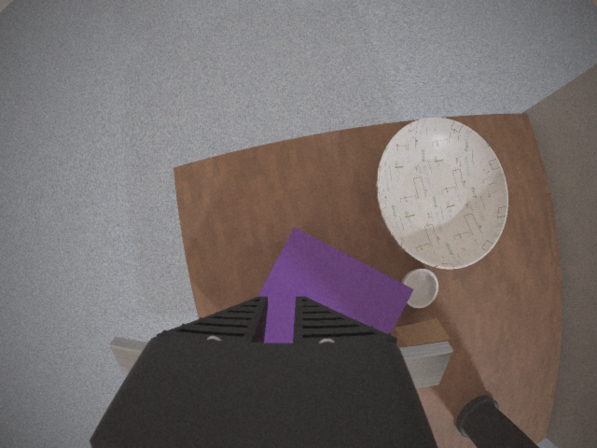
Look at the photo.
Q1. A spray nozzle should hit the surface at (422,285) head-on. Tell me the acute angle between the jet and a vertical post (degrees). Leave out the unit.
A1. 0

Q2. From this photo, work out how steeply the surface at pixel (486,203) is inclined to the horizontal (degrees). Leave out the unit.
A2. 38

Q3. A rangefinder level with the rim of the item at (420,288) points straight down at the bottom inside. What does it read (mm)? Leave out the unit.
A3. 17

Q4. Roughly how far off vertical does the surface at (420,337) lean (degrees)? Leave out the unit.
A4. 37

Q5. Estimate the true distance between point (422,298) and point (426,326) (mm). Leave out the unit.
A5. 52

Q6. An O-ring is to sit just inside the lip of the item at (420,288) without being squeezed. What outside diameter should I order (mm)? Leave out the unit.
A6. 51

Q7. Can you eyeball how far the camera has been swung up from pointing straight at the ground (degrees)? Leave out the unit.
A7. 4

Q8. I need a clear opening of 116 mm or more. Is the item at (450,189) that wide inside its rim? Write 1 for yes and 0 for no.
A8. 1

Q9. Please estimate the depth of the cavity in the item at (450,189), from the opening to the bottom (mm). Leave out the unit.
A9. 49

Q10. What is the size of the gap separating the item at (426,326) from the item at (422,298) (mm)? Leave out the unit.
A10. 6

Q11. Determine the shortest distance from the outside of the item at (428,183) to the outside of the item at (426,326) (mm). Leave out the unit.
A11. 66

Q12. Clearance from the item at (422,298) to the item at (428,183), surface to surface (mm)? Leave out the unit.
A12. 18

